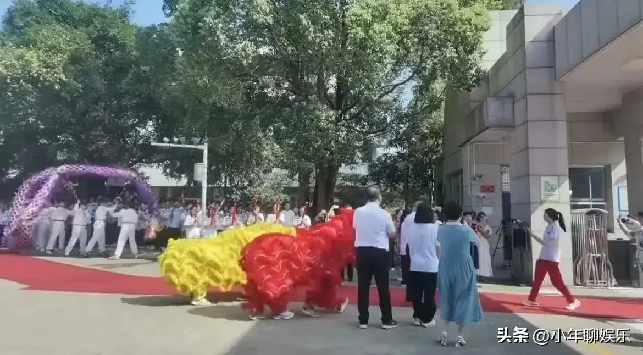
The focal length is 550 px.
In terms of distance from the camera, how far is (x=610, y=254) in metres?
12.1

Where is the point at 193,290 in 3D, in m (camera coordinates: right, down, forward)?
(-1.92, 1.71, 8.28)

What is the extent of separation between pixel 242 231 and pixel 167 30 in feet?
40.8

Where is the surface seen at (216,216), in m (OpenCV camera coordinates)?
(-3.43, 1.28, 17.94)

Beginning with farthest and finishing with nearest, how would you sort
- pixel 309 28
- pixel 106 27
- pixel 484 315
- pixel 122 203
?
pixel 106 27, pixel 122 203, pixel 309 28, pixel 484 315

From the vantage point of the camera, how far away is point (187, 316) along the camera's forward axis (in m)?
7.74

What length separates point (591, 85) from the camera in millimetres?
12047

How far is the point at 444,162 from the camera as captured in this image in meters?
19.8

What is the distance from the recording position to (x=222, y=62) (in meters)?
14.8

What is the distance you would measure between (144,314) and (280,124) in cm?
857

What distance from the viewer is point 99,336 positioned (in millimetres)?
6539

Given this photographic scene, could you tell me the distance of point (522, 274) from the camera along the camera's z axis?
1184 centimetres

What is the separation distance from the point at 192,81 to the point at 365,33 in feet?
16.1

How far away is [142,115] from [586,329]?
62.2 ft

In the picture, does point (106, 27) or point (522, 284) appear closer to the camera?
point (522, 284)

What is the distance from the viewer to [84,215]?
1744cm

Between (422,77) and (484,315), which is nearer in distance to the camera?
(484,315)

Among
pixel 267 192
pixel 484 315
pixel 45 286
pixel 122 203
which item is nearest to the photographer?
pixel 484 315

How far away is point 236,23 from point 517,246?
8.89 meters

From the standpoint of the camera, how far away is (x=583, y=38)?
1014 centimetres

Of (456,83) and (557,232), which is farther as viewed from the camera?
(456,83)

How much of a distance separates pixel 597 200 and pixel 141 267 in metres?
13.0

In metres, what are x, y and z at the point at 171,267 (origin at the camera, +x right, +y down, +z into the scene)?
(-2.24, 1.34, 8.20)
